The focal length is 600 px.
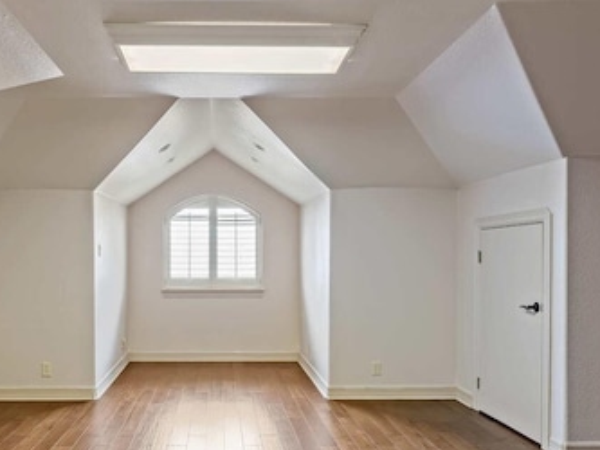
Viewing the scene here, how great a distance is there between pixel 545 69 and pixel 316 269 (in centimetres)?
330

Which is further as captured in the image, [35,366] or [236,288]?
[236,288]

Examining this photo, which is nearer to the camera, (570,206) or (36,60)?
(36,60)

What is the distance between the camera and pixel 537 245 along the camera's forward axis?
4.38 meters

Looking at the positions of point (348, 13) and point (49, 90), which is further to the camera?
point (49, 90)

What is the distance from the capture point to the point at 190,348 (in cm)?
730

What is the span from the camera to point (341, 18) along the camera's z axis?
9.96 feet

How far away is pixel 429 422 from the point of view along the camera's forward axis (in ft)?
15.9

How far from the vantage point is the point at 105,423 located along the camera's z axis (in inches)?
176

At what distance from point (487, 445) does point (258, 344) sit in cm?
360

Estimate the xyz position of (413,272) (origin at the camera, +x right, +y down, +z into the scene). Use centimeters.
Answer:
(101, 45, 569)

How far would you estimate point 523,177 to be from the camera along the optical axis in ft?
15.1

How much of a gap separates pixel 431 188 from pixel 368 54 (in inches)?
93.2

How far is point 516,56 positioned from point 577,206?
1205 millimetres

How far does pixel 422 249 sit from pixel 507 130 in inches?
68.5

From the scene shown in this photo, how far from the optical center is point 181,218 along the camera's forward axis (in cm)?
745

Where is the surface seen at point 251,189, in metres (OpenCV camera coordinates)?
(-0.62, -0.42, 7.49)

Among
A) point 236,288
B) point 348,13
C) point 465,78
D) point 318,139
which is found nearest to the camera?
point 348,13

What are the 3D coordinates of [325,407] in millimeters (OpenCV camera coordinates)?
(208, 1594, 5229)

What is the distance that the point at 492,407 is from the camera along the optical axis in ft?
16.3

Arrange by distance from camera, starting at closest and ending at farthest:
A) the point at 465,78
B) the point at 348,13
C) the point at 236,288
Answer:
the point at 348,13, the point at 465,78, the point at 236,288

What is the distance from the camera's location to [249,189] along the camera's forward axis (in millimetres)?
7491

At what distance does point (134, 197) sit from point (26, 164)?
2.15 meters
